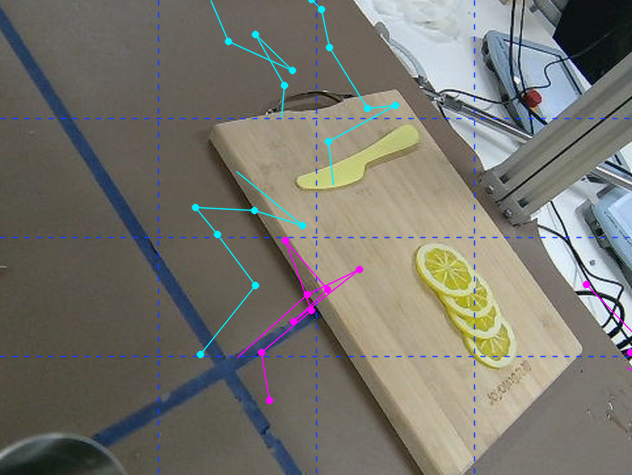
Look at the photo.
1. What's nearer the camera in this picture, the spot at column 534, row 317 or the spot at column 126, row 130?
The spot at column 126, row 130.
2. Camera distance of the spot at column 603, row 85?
53.4cm.
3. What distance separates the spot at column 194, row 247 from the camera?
44.7cm.
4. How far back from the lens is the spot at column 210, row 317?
42.3cm.
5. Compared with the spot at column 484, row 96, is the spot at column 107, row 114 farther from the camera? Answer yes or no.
No.
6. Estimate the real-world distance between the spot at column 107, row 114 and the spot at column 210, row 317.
17.7cm.
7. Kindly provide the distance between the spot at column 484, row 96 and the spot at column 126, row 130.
67.4cm.
